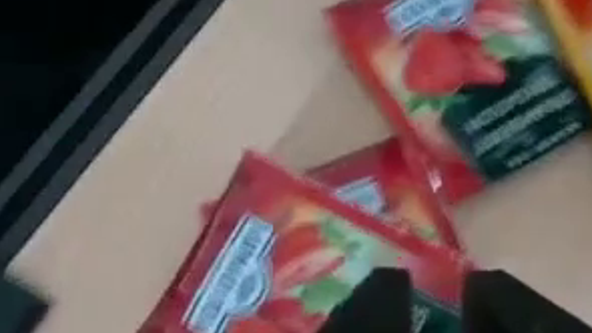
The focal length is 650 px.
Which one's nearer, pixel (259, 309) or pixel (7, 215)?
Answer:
pixel (259, 309)
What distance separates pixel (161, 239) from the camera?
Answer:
roughly 0.188 m
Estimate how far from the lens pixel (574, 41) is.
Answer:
roughly 0.188 m
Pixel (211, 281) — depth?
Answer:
roughly 0.173 m
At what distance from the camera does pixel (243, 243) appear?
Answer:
roughly 0.174 m
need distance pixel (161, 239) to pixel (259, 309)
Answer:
roughly 0.039 m
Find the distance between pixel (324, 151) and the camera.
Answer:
roughly 0.192 m
